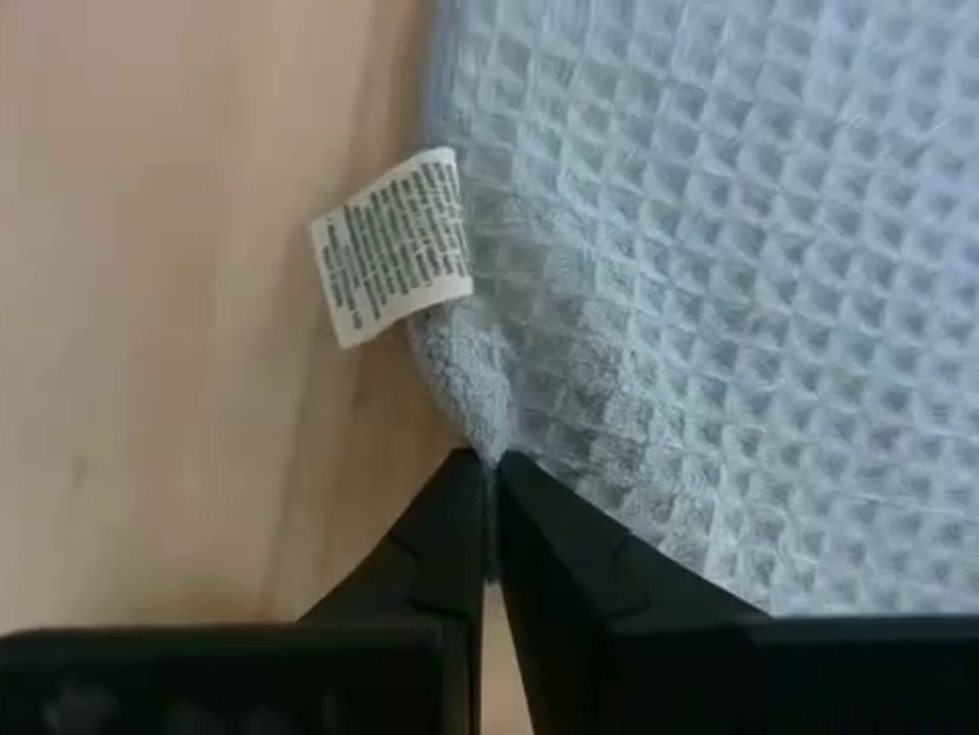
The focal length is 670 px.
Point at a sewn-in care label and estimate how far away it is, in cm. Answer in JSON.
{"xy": [394, 241], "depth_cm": 10.6}
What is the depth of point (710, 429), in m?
0.11
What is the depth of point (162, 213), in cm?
11.3
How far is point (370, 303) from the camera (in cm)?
10.8
